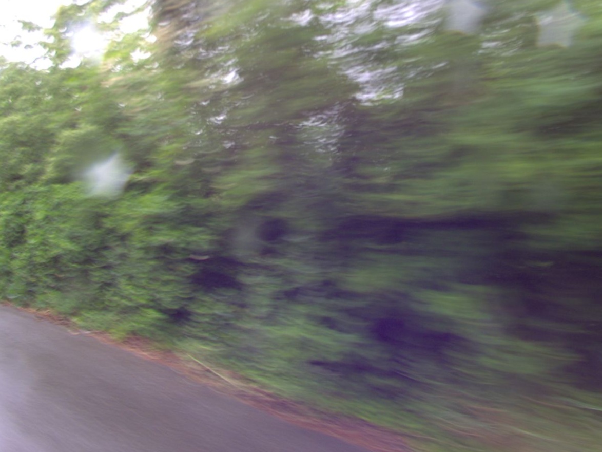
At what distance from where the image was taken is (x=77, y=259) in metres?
6.83

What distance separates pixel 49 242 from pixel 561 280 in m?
6.82

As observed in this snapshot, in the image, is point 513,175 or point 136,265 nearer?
point 513,175

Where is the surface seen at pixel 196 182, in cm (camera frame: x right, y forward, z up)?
(-110, 537, 45)

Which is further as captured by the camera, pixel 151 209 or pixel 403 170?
pixel 151 209

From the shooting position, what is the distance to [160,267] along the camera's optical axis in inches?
222

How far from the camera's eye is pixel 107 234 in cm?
653

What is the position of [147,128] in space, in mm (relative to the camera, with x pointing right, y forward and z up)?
(-1887, 6222, 1159)

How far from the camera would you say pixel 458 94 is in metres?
2.59

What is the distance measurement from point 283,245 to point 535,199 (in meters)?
2.94

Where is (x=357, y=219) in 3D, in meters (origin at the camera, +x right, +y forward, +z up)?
(0.38, 3.45, 0.05)

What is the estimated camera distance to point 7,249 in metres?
8.79

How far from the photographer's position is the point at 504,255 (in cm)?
313

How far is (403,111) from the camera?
3166 millimetres

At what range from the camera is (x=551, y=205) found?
7.99 ft

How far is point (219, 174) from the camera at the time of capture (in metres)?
5.62

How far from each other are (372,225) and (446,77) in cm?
123

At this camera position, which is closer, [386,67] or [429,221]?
[386,67]

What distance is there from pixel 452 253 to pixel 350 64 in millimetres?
1234

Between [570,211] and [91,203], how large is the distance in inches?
222

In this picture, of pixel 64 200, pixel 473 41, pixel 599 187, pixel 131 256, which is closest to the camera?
pixel 599 187

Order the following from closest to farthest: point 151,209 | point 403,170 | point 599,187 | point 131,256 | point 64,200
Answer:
point 599,187
point 403,170
point 151,209
point 131,256
point 64,200

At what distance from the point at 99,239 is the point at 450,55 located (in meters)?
5.20
